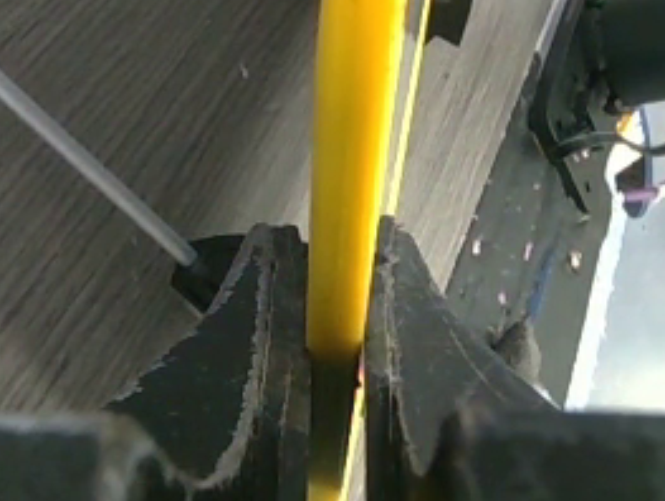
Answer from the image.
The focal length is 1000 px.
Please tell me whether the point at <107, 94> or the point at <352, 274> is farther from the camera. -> the point at <107, 94>
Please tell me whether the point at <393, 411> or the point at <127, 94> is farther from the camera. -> the point at <127, 94>
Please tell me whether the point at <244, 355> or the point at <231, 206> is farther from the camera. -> the point at <231, 206>
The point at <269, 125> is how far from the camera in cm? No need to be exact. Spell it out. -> thirty-one centimetres
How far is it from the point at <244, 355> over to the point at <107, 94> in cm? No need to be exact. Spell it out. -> seventeen centimetres
